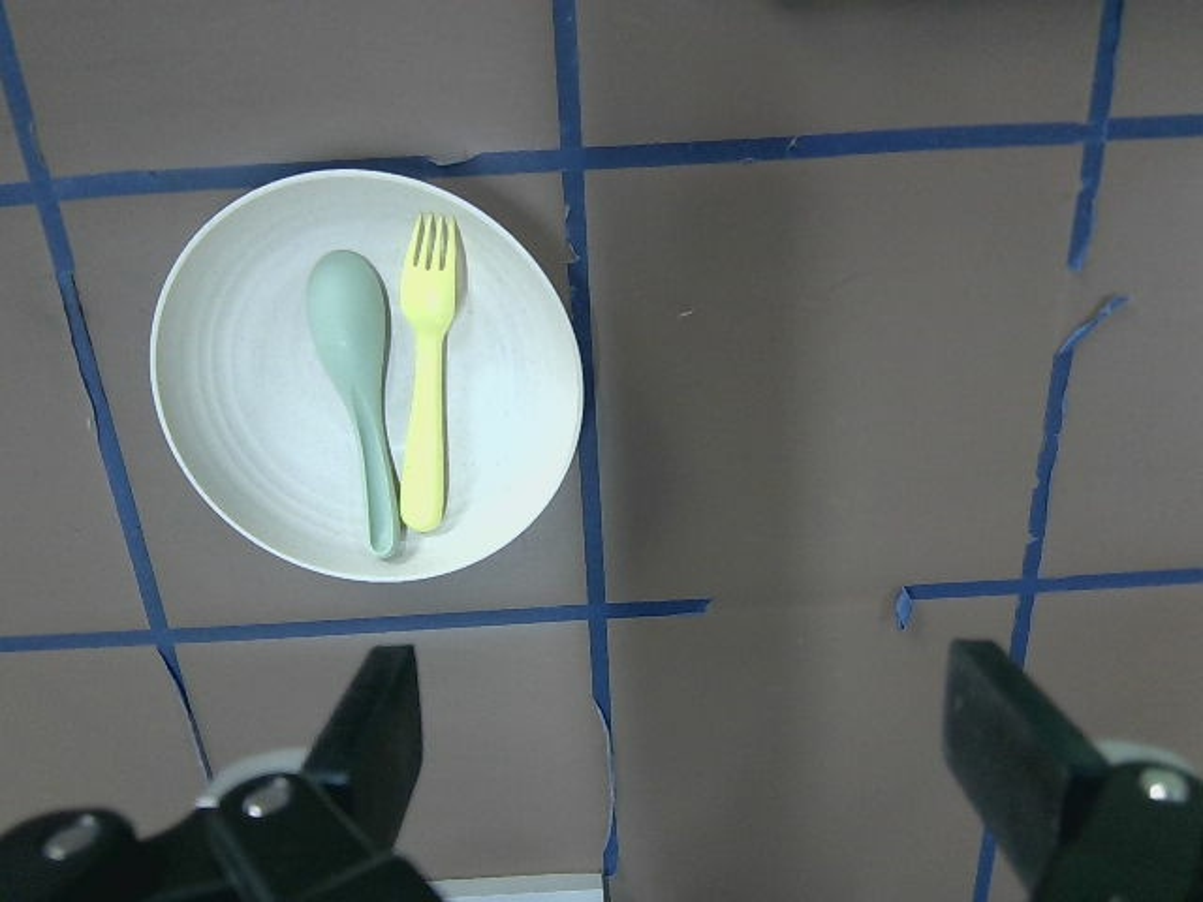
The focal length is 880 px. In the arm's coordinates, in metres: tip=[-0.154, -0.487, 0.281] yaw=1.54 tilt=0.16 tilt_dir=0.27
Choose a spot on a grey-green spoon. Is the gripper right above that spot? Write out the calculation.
Grey-green spoon: at (367, 376)
Where the gripper would land: (625, 323)
Gap right in the image ≈ -0.123 m
Gap up in the image ≈ -0.018 m
Image right, in the arm's axes = (cos(yaw), sin(yaw)) = (cos(1.54), sin(1.54)) = (0.031, 1.000)
Image up, in the arm's axes = (-sin(yaw), cos(yaw)) = (-1.000, 0.031)
Move = gap right × image right + gap up × image up = -0.123 × (0.031, 1.000) + (-0.018) × (-1.000, 0.031) = (0.014, -0.124) m
Goal = tip + move = (-0.154, -0.487) + (0.014, -0.124) = (-0.140, -0.611) m
Distance to move = √(0.014² + (-0.124)²) = 0.125 m
Lined up (within 0.02 m)? 0.125 ≥ 0.02, so no
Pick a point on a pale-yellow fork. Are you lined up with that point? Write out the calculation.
Pale-yellow fork: at (425, 404)
Where the gripper would land: (625, 323)
Gap right in the image ≈ -0.097 m
Gap up in the image ≈ -0.034 m
Image right, in the arm's axes = (cos(yaw), sin(yaw)) = (cos(1.54), sin(1.54)) = (0.031, 1.000)
Image up, in the arm's axes = (-sin(yaw), cos(yaw)) = (-1.000, 0.031)
Move = gap right × image right + gap up × image up = -0.097 × (0.031, 1.000) + (-0.034) × (-1.000, 0.031) = (0.031, -0.098) m
Goal = tip + move = (-0.154, -0.487) + (0.031, -0.098) = (-0.123, -0.585) m
Distance to move = √(0.031² + (-0.098)²) = 0.103 m
Lined up (within 0.02 m)? 0.103 ≥ 0.02, so no
